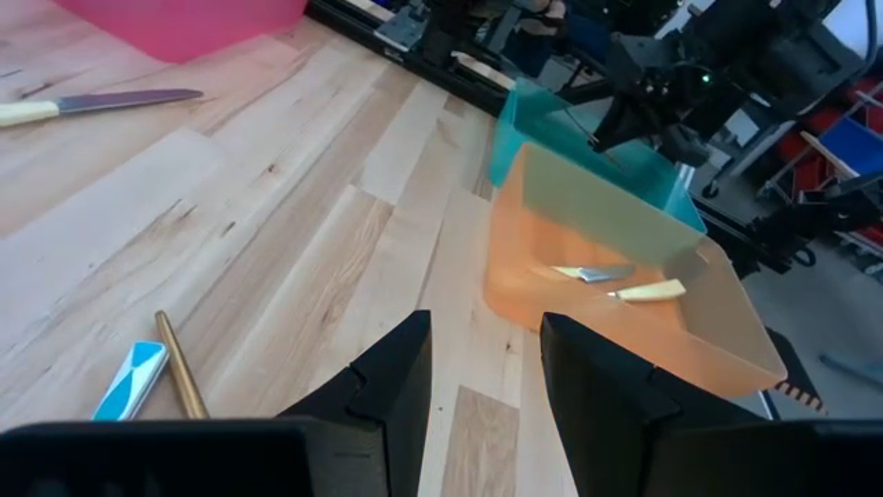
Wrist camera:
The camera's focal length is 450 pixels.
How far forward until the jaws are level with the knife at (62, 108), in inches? about 8.4 in
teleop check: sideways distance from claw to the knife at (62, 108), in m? left by 0.267 m
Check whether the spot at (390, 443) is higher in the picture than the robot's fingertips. no
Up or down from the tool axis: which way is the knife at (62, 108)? up
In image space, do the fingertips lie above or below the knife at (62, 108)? below
